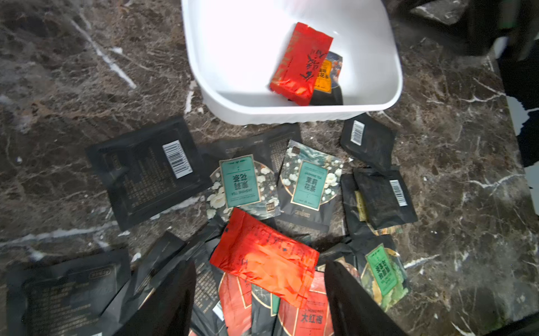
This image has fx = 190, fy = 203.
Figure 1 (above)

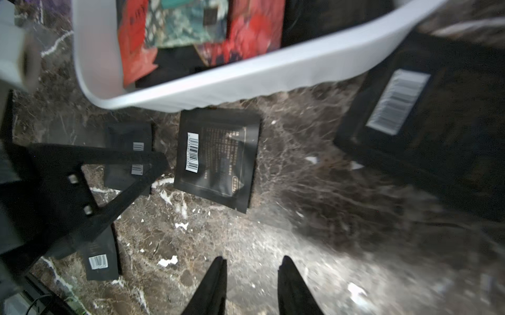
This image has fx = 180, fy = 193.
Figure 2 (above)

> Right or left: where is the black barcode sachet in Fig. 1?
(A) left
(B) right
A
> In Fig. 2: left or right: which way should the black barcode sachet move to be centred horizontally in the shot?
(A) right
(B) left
B
